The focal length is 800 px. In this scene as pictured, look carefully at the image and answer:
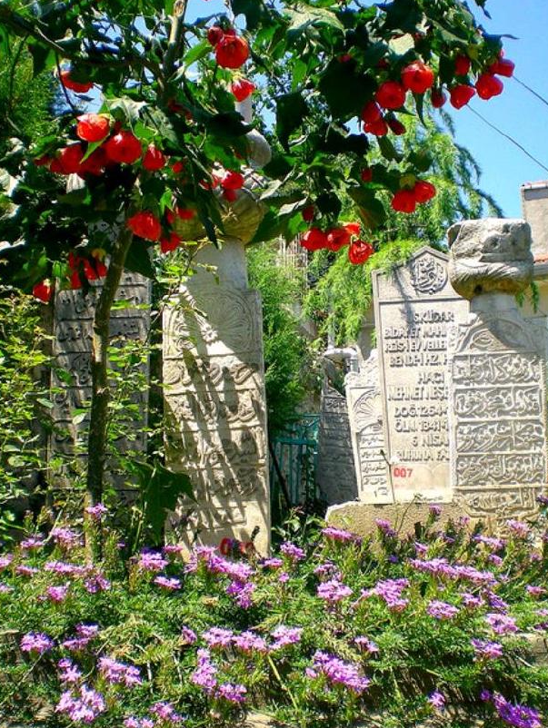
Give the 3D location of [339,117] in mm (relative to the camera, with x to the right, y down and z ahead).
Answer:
(171, -644, 2109)

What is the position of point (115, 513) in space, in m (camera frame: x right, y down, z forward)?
(-0.79, 0.75, 4.01)

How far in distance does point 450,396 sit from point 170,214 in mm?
3345

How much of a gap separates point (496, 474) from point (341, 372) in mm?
6185

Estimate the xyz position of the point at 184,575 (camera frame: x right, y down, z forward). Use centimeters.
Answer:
(-33, 78, 297)

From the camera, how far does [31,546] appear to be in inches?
118

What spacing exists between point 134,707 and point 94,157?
60.5 inches

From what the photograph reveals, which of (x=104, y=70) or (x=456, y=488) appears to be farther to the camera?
(x=456, y=488)

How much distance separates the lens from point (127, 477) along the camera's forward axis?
15.4ft

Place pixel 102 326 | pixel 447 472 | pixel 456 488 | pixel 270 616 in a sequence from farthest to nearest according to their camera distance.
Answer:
1. pixel 447 472
2. pixel 456 488
3. pixel 102 326
4. pixel 270 616

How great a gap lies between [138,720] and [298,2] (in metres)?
2.01

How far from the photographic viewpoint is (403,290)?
7.26 m

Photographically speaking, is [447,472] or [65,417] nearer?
[65,417]

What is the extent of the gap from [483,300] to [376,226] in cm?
337

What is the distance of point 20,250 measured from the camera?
2.67 meters

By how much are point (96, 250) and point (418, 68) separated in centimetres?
123

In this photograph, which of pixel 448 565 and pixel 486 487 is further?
pixel 486 487

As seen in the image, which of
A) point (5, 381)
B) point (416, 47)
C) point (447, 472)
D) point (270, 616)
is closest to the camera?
point (416, 47)

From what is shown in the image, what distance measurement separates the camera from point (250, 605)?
2.69 m

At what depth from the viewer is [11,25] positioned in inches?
85.3

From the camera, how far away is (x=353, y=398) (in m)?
8.09

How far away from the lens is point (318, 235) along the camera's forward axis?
8.23 ft

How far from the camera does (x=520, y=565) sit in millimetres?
3462
